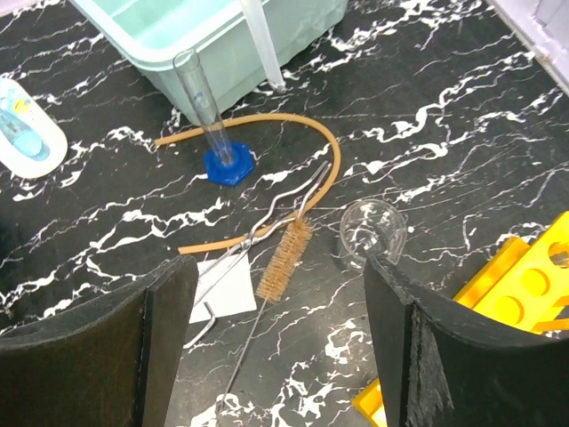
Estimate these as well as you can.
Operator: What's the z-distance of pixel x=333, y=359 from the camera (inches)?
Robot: Depth: 14.3 in.
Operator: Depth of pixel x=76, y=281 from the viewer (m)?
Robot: 0.402 m or so.
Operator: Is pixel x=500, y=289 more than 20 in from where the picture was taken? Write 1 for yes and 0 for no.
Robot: 0
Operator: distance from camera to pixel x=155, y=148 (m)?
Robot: Roughly 0.449 m.
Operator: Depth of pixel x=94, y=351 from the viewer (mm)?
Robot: Its depth is about 75 mm.
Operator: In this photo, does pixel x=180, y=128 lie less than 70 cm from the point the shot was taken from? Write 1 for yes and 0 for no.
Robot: 1
